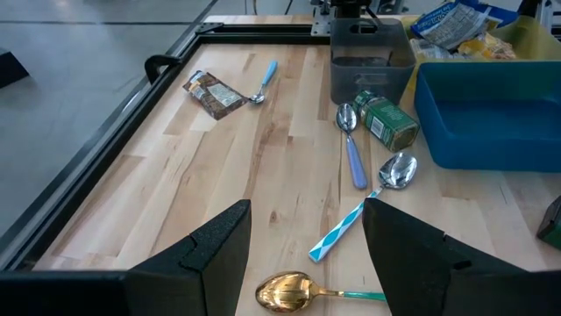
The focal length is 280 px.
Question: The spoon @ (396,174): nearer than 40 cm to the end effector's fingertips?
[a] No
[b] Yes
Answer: b

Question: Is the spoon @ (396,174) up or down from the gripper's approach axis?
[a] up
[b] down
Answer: b

